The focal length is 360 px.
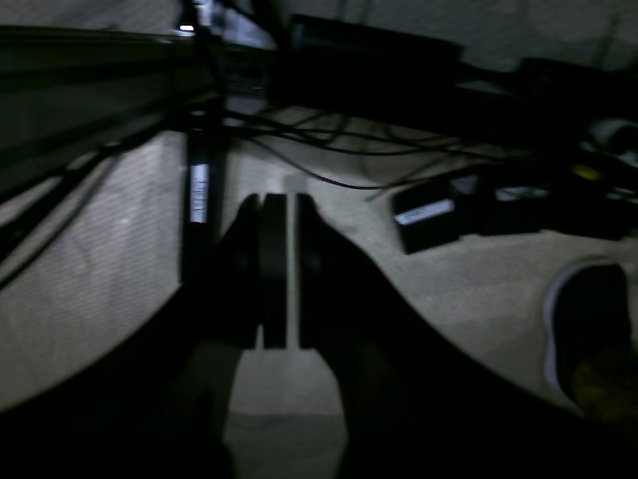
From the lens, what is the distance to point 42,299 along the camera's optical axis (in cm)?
63.3

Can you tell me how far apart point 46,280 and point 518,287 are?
820 millimetres

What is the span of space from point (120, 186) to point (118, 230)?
7.6cm

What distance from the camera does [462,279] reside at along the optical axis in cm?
64.2

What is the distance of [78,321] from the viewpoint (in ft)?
2.149

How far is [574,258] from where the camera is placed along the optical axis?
614 mm

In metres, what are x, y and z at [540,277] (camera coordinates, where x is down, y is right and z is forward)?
(0.065, 0.380, 0.635)

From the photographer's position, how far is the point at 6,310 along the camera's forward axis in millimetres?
649

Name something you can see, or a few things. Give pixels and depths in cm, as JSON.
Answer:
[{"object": "shoe", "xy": [587, 313], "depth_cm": 62.6}]

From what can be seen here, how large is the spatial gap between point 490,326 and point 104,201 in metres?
0.695

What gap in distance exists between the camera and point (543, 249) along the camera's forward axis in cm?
61.0

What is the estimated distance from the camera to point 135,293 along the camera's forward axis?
24.40 inches

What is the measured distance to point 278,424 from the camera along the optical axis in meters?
0.720

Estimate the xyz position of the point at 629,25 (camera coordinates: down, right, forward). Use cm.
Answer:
(-28.3, 41.1, 48.8)

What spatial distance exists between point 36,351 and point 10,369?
0.097 meters
